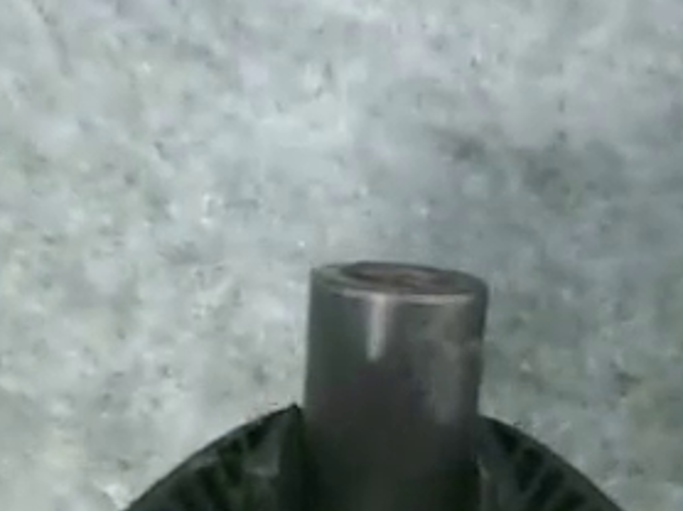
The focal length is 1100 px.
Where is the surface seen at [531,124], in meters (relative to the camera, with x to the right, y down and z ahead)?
(0.024, -0.016, 0.136)

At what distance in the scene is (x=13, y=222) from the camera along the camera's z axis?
0.142 m

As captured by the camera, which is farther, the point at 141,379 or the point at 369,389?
the point at 141,379

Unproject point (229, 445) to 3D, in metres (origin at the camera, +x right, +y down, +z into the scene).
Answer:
(-0.012, 0.020, 0.117)

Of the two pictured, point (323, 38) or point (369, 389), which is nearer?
point (369, 389)

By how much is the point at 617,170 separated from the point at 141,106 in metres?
0.059

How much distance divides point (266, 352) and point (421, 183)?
0.095 ft

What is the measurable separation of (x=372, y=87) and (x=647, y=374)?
5.0 cm

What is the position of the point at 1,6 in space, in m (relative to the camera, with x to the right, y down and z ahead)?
(-0.041, -0.030, 0.140)

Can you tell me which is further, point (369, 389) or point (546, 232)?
point (546, 232)

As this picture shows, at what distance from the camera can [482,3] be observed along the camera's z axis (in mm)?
135

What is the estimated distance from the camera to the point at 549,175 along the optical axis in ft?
0.446

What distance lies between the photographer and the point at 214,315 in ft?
0.463

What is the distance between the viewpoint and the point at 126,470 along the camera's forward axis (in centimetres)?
14.4

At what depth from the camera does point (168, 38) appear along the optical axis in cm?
13.9

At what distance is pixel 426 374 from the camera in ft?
0.360

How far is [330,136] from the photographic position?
0.452ft

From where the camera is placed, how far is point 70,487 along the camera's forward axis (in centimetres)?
14.4

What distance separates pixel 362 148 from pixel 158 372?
0.038 metres

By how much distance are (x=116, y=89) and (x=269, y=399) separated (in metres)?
0.043
